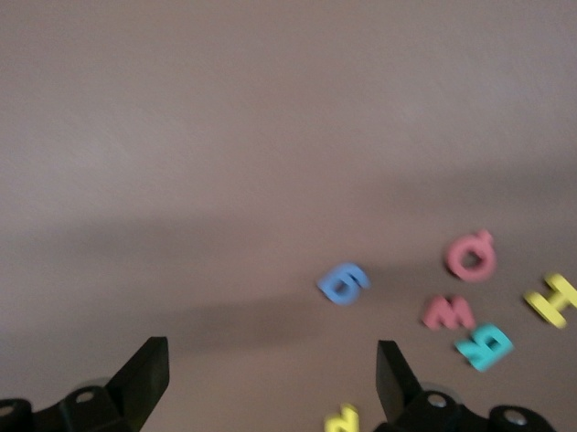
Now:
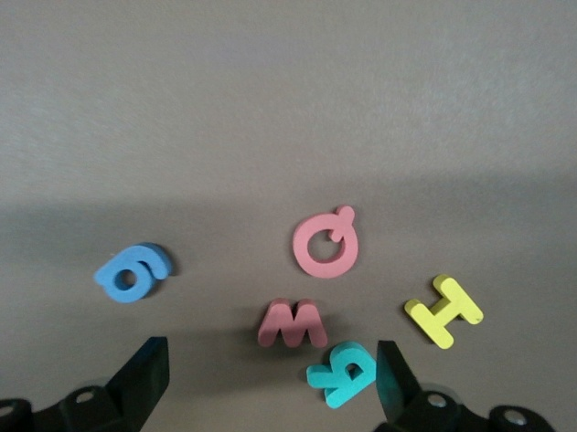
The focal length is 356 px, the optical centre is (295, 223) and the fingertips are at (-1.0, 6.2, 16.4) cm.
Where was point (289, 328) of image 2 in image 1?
[446, 315]
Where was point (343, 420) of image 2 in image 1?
[485, 380]
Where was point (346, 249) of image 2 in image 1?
[486, 260]
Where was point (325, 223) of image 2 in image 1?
[469, 242]
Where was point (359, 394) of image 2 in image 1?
[498, 360]
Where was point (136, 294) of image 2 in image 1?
[350, 299]
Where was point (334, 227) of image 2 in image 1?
[477, 245]
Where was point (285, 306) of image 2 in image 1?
[443, 300]
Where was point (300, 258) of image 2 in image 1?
[454, 267]
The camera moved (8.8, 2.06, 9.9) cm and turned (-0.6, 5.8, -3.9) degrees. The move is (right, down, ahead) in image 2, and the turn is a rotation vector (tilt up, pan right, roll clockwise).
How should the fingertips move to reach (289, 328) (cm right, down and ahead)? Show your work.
Match in image 1: (446, 315)
Lens distortion: small
With the camera's turn undone = (446, 315) rotated by (0.6, -5.8, 3.9) degrees = (399, 316)
Shift in x = 399 − 289 = 110 px
Pixels from centre = 399 − 295 = 104 px
Depth = (focal length × move right − pixels from centre × move ahead) ÷ shift = (356 × 8.8 − 104 × 9.9) ÷ 110 = (3132.8 − 1029.6) ÷ 110 = 2103.2 ÷ 110 = 19.1 cm
Right of the camera = (x − centre x) × depth ÷ focal length = (289 − 295) × 19.1 ÷ 356 = -0.3 cm
Down from the camera = (y − centre y) × depth ÷ focal length = (328 − 223) × 19.1 ÷ 356 = 5.6 cm
Offset = (right, down, depth) − fingertips = (-0.3, 5.6, 19.1) − (-1.0, 6.2, 16.4) = (0.7, -0.6, 2.7) cm
Between the fingers? no
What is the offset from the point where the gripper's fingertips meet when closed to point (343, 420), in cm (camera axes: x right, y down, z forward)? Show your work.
Match in image 1: (485, 380)
Lens distortion: small
With the camera's turn undone = (485, 380) rotated by (0.6, -5.8, 3.9) degrees = (430, 379)
Shift in x = 430 − 343 = 87 px
Pixels from centre = 430 − 295 = 135 px
Depth = (focal length × move right − pixels from centre × move ahead) ÷ shift = (356 × 8.8 − 135 × 9.9) ÷ 87 = (3132.8 − 1336.5) ÷ 87 = 1796.3 ÷ 87 = 20.6 cm
Right of the camera ≈ 2.8 cm
Down from the camera ≈ 11.6 cm
Offset = (right, down, depth) − fingertips = (2.8, 11.6, 20.6) − (-1.0, 6.2, 16.4) = (3.8, 5.4, 4.2) cm
Between the fingers? no
